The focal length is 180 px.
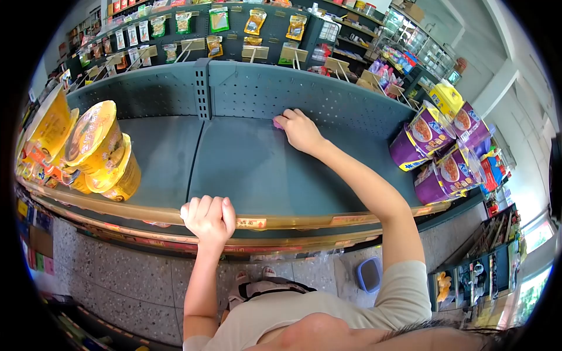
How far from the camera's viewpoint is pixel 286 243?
77.2 centimetres

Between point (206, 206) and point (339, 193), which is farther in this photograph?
point (339, 193)

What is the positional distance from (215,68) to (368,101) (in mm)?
386

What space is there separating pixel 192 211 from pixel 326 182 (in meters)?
0.29

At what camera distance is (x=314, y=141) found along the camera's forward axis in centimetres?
37.9

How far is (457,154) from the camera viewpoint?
0.32m

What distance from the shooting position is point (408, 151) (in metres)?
0.45

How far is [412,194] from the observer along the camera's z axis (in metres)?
0.47

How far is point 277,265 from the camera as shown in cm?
135.3

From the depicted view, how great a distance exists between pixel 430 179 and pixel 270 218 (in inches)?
18.31

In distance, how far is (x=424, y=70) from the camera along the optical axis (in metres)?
1.32

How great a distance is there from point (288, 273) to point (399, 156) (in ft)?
4.16

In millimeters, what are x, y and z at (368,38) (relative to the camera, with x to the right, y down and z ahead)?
(1676, -2945, 2658)

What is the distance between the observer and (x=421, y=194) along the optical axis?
459 mm

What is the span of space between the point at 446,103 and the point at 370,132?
0.52 meters

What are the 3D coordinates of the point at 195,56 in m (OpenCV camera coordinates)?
(-1.026, -1.329, 1.417)

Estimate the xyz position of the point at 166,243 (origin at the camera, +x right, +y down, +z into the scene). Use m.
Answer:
(-0.564, 0.302, 0.646)

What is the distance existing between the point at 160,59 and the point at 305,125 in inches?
74.06

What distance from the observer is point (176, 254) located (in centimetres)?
115.4
